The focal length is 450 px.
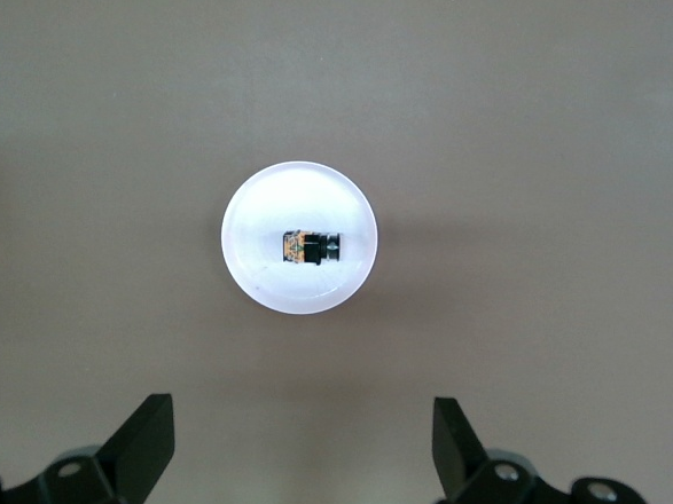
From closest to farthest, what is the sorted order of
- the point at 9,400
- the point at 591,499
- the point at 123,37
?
the point at 591,499, the point at 123,37, the point at 9,400

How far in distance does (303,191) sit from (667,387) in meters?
0.553

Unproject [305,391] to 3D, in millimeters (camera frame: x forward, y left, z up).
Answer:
(588, 41, -184)

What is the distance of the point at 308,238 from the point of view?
20.47 inches

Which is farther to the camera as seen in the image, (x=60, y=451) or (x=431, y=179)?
(x=60, y=451)

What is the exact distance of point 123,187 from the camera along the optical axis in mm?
528

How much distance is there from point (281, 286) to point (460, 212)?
0.784 ft

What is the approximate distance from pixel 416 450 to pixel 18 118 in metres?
0.650

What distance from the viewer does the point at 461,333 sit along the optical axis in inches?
22.64

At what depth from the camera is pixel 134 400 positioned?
0.586 meters

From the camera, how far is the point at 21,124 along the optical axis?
20.10 inches

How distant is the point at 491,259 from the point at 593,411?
264mm

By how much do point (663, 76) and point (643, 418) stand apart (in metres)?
0.445

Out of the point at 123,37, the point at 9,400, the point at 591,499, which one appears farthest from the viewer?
the point at 9,400

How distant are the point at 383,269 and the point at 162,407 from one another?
431 mm

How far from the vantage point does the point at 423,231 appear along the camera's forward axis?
1.793 feet

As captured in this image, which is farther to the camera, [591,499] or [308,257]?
[308,257]

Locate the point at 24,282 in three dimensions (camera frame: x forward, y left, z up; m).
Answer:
(0.550, 0.390, -0.038)

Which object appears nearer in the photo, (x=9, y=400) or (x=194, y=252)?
(x=194, y=252)

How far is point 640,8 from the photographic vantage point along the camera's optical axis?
1.630 feet

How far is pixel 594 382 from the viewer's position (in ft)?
1.941

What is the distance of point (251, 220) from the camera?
1.764 feet

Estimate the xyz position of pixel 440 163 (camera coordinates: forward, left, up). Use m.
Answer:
(0.529, -0.125, 0.106)
